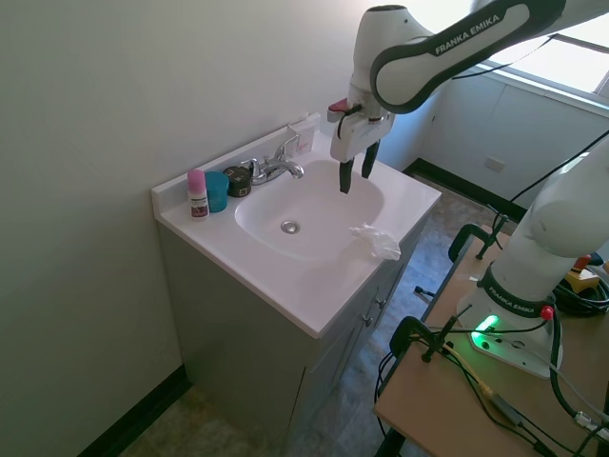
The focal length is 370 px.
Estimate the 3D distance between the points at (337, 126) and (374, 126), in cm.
10.9
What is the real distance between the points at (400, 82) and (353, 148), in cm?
18.7
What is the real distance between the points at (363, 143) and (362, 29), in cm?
20.5
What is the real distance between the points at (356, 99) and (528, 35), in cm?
29.0
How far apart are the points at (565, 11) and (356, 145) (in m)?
0.361
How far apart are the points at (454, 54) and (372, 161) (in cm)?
34.9
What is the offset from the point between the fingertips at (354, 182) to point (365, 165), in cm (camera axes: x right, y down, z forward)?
2.7, -4.0, 0.8
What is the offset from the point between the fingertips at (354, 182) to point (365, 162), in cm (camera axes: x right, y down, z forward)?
2.7, -4.6, 0.5
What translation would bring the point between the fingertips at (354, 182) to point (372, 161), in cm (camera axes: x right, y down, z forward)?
4.1, -4.7, 0.0
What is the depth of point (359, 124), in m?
0.695
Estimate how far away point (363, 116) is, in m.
0.708
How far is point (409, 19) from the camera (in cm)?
60.7
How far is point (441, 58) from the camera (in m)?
0.517
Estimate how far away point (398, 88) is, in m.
0.552
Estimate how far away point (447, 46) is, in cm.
50.6
